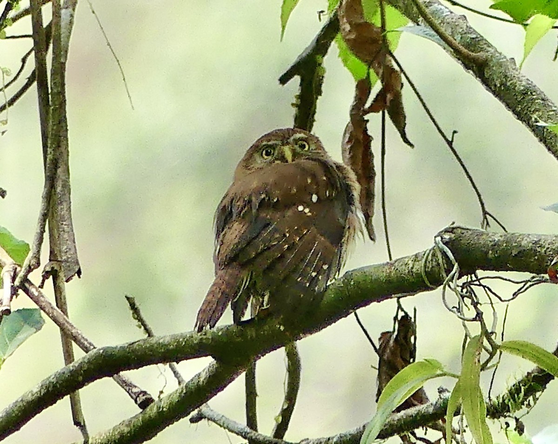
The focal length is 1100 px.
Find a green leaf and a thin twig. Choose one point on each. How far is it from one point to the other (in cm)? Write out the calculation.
Green leaf: pixel (392, 41), depth ≈ 72.6 cm
Thin twig: pixel (449, 146), depth ≈ 69.5 cm
Offset across the image ≈ 7.8 cm
Depth offset = 72.6 − 69.5 = 3.1 cm
Distance = √(offset across the image² + depth offset²) = √(7.8² + 3.1²) = 8.4 cm
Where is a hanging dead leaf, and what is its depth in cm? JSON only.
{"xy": [362, 152], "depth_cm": 71.5}
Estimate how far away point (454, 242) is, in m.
0.523
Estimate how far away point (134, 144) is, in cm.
90.3
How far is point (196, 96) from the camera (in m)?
0.910
